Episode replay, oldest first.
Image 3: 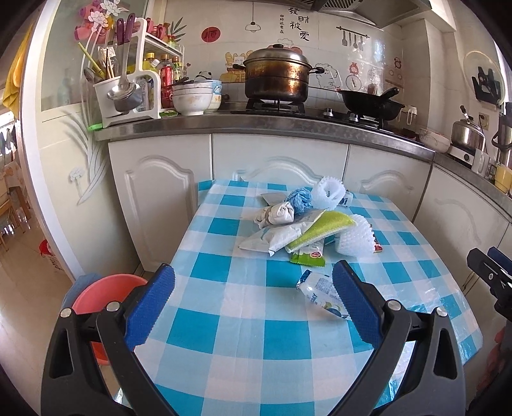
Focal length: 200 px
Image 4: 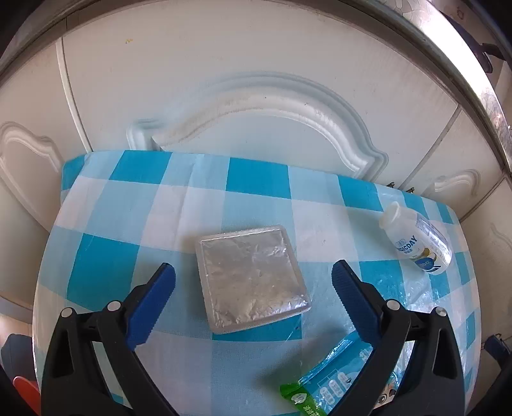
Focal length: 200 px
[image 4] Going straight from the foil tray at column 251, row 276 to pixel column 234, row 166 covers 10.2 cm.
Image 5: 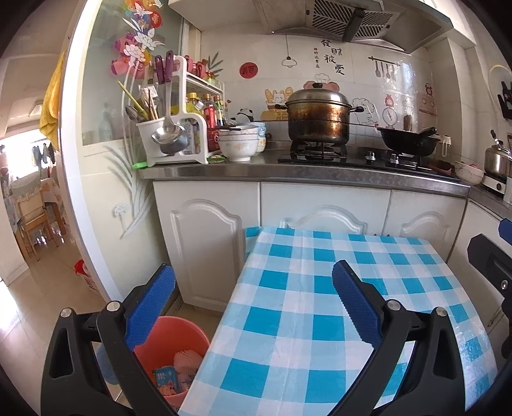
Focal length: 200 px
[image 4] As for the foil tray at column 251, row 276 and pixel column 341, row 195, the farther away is pixel column 341, row 195.
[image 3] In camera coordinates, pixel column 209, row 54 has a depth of 79.0 cm.
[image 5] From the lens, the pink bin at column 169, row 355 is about 38.0 cm away.
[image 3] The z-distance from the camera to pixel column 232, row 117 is 48.2 cm.
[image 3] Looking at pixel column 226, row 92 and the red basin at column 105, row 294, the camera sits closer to the red basin at column 105, row 294.
